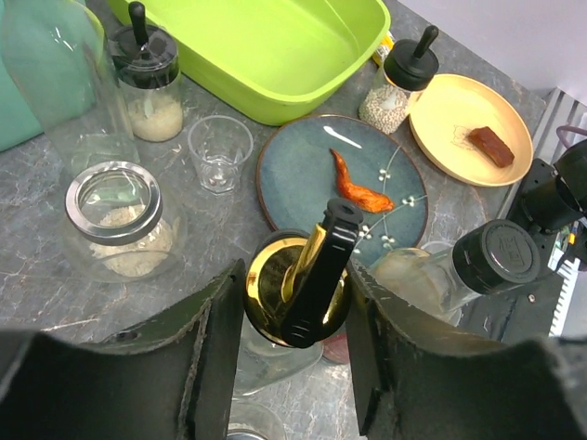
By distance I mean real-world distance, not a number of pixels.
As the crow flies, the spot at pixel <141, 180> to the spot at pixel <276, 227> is 14.5 cm.
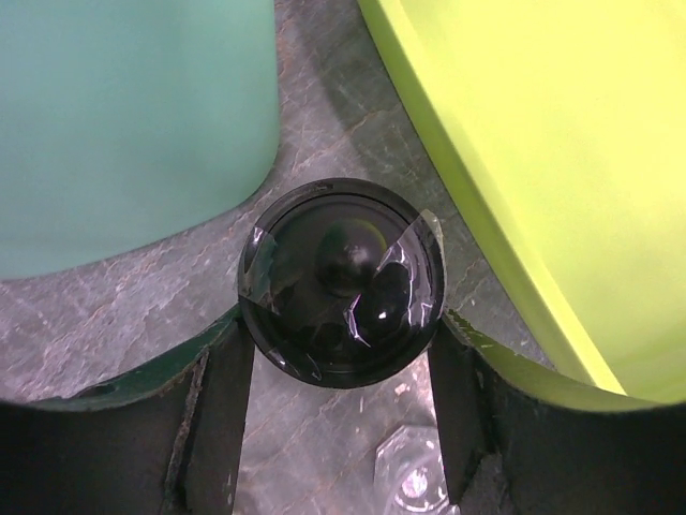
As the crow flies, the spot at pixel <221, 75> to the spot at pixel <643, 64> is 28.2 cm.
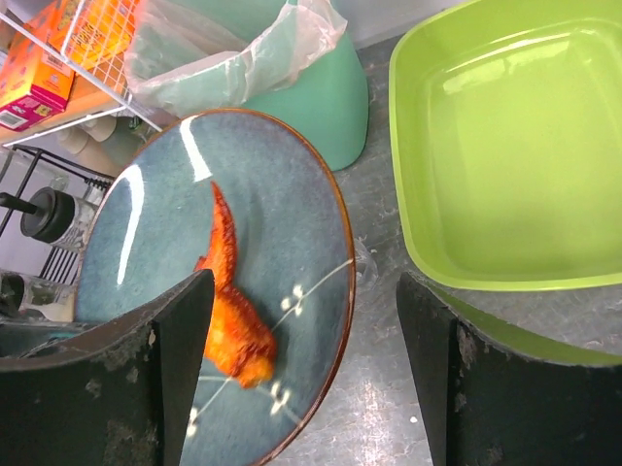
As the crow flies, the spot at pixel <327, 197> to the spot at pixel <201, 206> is 9.3 cm.
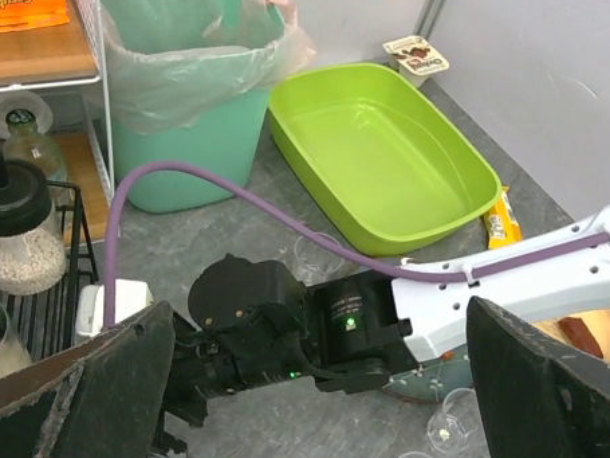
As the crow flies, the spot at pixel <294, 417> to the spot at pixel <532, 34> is 76.8 cm.
